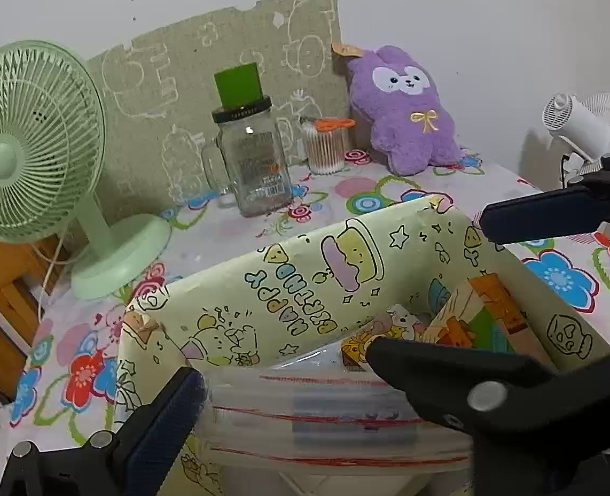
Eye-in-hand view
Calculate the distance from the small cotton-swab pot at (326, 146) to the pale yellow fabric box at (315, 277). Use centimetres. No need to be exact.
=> 31 cm
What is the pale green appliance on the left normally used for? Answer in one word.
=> Cooling
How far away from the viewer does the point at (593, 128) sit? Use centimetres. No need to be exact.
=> That's 44 cm.
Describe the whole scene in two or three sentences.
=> A pale yellow box printed with cartoon drawings sits open on a surface covered in a bright floral cloth, with clear plastic packaging marked by red lines inside it. Behind it are a green fan, a glass jar with a handle, a container of cotton swabs and a purple plush toy. Dark gripper parts reach into the view from the edges.
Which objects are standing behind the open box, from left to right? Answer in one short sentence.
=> There is a green fan, a glass jar, a container of cotton swabs, a purple plush toy and a white appliance.
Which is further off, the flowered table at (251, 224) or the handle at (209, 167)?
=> The handle, it's more distant.
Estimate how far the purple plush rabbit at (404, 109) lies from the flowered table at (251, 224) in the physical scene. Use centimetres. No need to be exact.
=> Straight line: 26 cm.
